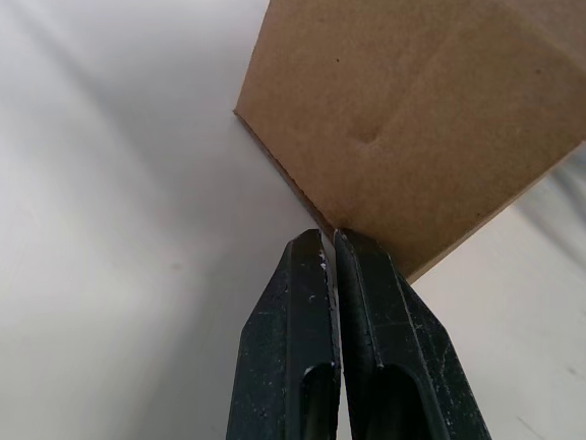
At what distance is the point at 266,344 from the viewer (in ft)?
0.205

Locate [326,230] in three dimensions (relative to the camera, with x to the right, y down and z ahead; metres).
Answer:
(0.009, 0.003, 0.106)

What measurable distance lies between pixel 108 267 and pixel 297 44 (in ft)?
0.214

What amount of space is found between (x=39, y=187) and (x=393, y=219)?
0.083 m

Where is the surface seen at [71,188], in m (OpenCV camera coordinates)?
(-0.054, -0.008, 0.097)

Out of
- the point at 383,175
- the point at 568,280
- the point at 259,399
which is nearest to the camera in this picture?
the point at 259,399

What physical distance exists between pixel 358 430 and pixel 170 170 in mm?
77

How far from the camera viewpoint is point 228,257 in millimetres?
100

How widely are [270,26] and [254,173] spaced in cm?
4.0

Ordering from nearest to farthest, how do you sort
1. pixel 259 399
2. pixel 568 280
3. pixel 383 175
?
pixel 259 399, pixel 383 175, pixel 568 280

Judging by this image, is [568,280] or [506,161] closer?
[506,161]

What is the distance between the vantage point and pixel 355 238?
8.5 centimetres

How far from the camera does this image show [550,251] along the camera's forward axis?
0.479 feet

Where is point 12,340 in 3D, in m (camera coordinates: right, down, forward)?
(-0.055, 0.024, 0.078)

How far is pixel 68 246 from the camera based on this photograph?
0.296ft

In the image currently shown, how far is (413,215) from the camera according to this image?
82 mm

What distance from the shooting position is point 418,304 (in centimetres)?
6.9

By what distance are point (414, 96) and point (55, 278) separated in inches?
3.25

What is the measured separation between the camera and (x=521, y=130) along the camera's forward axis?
62 millimetres

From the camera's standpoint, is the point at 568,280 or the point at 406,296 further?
the point at 568,280

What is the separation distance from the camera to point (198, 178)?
109mm
